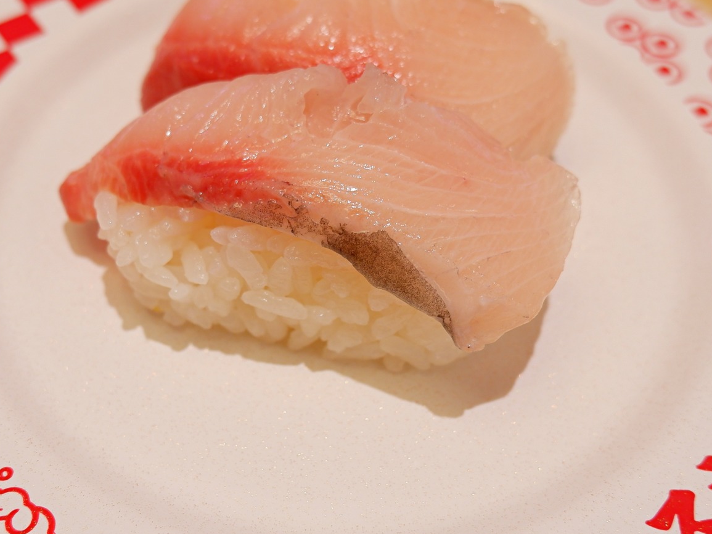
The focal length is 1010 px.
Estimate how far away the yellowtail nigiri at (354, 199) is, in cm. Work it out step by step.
Opposite edges: (123, 128), (562, 271)
True size: about 6.1 cm
Apparent size = sqrt((562 - 123)^2 + (271 - 128)^2) = 462 px
Distance = focal length * true size / apparent size = 1010 * 6.1 / 462 = 13.3 cm
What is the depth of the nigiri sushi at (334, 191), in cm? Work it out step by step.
Opposite edges: (122, 129), (560, 272)
True size: about 6.1 cm
Apparent size = sqrt((560 - 122)^2 + (272 - 129)^2) = 461 px
Distance = focal length * true size / apparent size = 1010 * 6.1 / 461 = 13.4 cm
